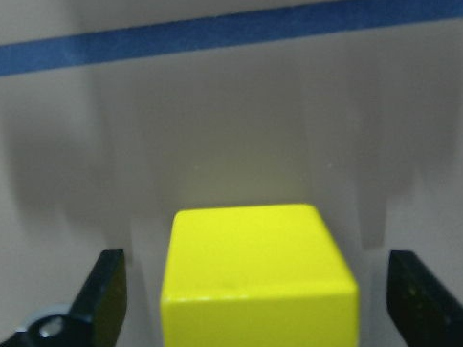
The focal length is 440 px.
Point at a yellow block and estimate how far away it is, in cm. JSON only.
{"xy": [258, 281], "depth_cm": 12.2}
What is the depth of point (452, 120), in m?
0.160
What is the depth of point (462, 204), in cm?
16.8
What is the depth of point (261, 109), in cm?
15.8
